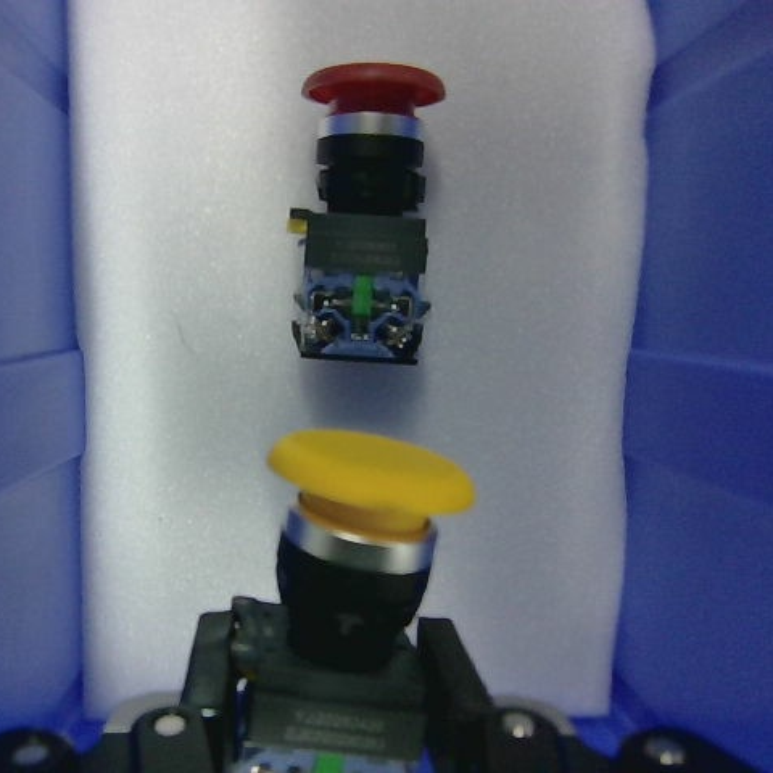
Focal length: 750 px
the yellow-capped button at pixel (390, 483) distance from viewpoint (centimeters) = 13.8
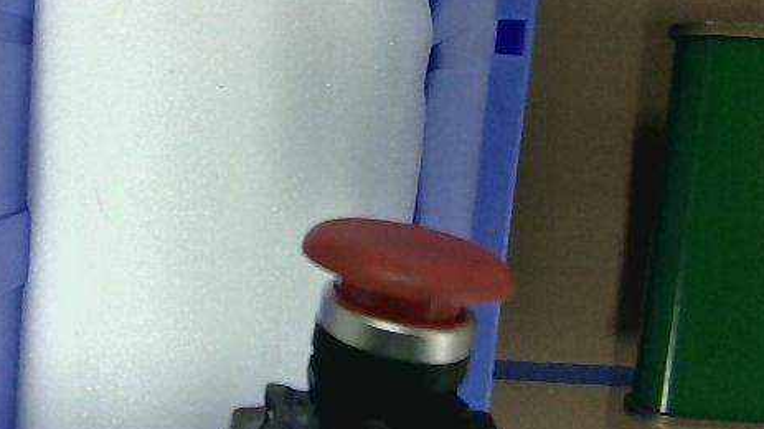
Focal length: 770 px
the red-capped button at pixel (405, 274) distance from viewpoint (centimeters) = 15.0
